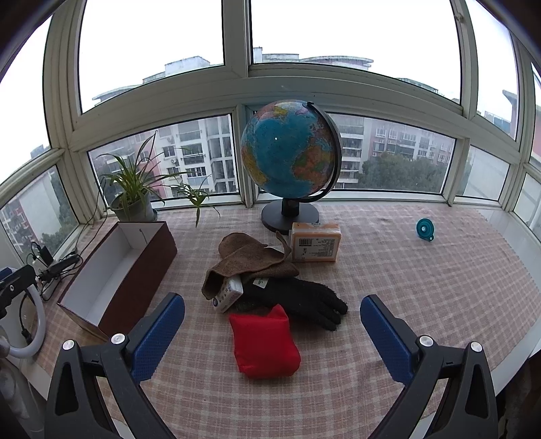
<question>Can you tell me which is farther away, the spot at 372,185 or the spot at 134,198? Use a full sentence.</question>
<answer>Comparing the spot at 134,198 and the spot at 372,185, the more distant object is the spot at 372,185.</answer>
<question>Where in the image can you see a globe? Not visible? Then just say 'NOT_FOUND'.</question>
<answer>291,152</answer>
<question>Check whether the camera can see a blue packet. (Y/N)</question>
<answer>N</answer>
<question>Point to a small white box, then give the depth in inches. Not visible? Then just say 'NOT_FOUND'.</question>
<answer>228,295, 14.1 inches</answer>
